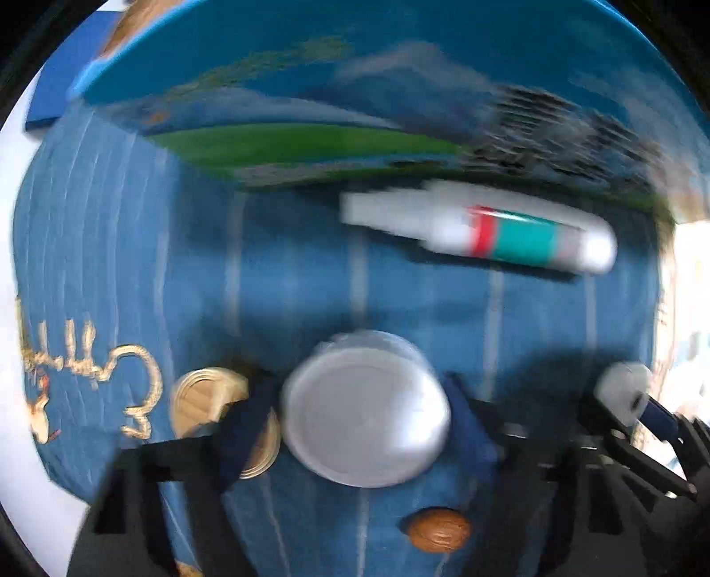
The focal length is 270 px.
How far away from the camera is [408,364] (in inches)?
3.81

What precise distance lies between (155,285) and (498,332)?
20.1 cm

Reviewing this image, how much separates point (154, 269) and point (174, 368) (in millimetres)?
66

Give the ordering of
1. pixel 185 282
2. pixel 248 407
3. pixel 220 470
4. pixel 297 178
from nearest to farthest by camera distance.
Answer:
1. pixel 220 470
2. pixel 248 407
3. pixel 297 178
4. pixel 185 282

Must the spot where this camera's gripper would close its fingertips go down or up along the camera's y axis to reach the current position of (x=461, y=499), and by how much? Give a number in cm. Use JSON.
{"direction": "down", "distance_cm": 8.5}

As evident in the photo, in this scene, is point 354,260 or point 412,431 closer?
point 412,431

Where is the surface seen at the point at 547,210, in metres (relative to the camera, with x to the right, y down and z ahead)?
(0.081, -0.039, 0.091)

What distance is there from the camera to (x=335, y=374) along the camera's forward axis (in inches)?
3.91

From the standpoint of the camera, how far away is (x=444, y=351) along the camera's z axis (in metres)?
0.12

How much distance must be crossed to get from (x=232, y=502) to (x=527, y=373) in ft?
0.70

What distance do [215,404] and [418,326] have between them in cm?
10.7

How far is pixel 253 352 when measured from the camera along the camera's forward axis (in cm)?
13.3

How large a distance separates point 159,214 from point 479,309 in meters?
0.20

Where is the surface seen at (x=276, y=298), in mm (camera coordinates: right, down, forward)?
(-39, -1, 130)

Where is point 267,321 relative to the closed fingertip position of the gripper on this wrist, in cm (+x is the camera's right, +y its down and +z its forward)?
(-4.4, -2.5, 0.1)

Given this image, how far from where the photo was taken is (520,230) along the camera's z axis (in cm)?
9.3

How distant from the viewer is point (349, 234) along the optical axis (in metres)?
0.12

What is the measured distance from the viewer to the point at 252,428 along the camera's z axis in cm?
8.3

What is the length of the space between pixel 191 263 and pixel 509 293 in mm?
170

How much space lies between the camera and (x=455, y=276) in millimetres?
117

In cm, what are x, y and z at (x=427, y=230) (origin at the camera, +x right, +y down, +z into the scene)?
(2.8, -2.8, 10.1)

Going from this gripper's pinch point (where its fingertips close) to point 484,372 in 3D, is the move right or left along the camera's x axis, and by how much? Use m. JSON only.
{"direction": "right", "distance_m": 0.062}

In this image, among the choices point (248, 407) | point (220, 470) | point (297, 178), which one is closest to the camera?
point (220, 470)

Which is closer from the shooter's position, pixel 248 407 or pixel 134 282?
pixel 248 407

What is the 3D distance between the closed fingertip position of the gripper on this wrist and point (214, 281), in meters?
0.09

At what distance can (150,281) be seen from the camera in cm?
14.3

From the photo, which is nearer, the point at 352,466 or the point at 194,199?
the point at 352,466
